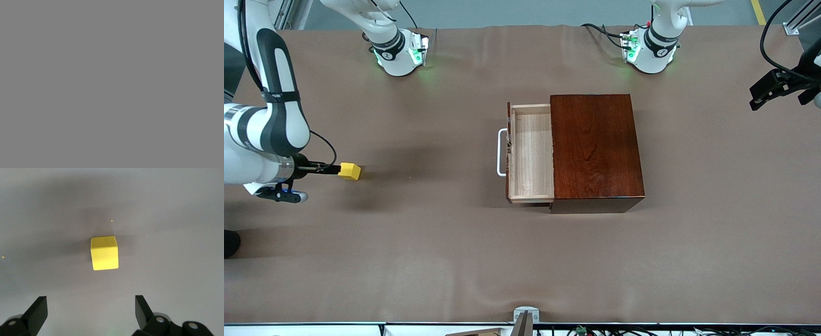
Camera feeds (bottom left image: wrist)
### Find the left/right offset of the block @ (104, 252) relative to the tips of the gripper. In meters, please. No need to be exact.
right by 0.02 m

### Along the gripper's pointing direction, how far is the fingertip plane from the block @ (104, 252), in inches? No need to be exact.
5 in

